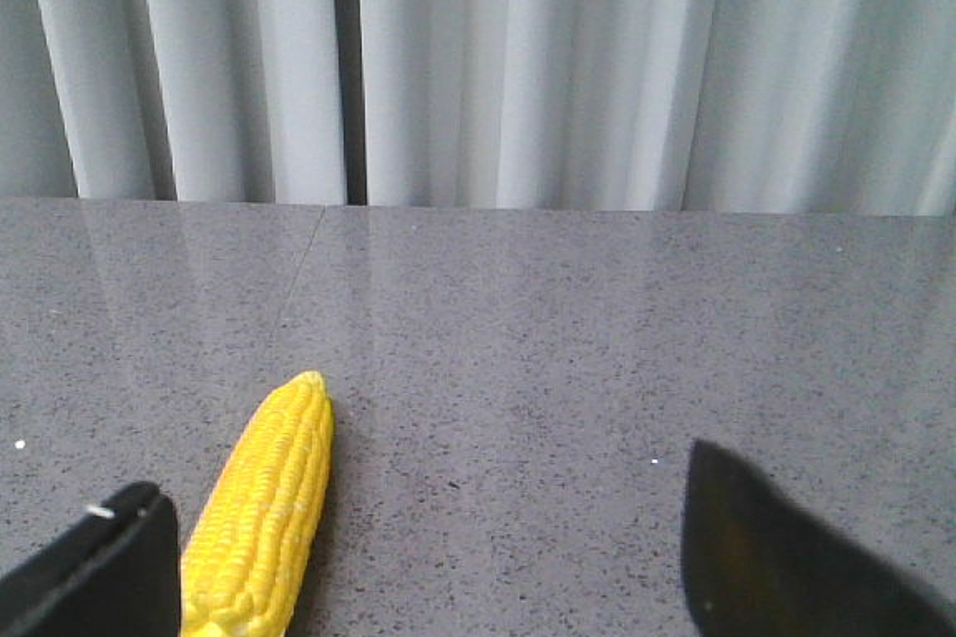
Operator question: how far should I jog the arm left/right and up/down to center on the corn near 249,544 (inches)?
Answer:
2.7 in left / 4.8 in down.
What forward advance puts the fingertips level with the corn near 249,544 (inches)?
Answer:
6.4 in.
